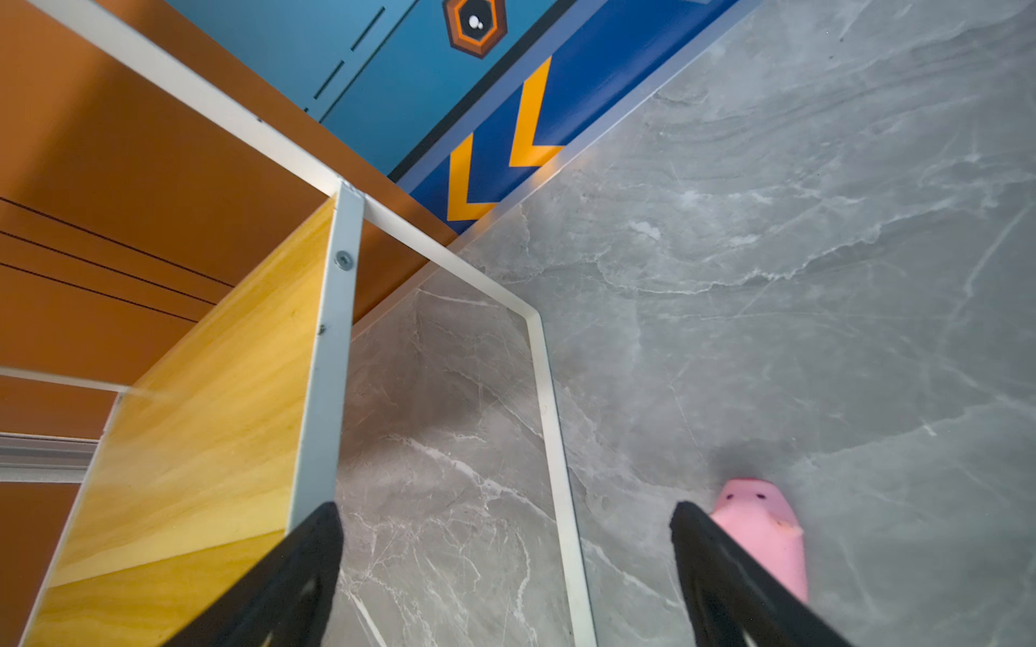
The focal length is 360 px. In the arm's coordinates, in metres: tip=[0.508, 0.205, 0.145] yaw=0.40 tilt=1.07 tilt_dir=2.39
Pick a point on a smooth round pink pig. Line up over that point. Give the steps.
Smooth round pink pig: pixel (763, 521)
Going straight down, the gripper lands at: (652, 510)
Gap right in the image ≈ 0.049 m
Gap up in the image ≈ -0.003 m
Image right, in the arm's axes = (cos(yaw), sin(yaw)) = (cos(0.40), sin(0.40)) = (0.921, 0.389)
Image up, in the arm's axes = (-sin(yaw), cos(yaw)) = (-0.389, 0.921)
Move = gap right * image right + gap up * image up = 0.049 * (0.921, 0.389) + (-0.003) * (-0.389, 0.921) = (0.046, 0.016) m
New position = tip + move = (0.508, 0.205) + (0.046, 0.016) = (0.554, 0.221) m
Distance to move = sqrt(0.046^2 + 0.016^2) = 0.049 m
Already lined up (within 0.02 m)? 0.049 >= 0.02, so no
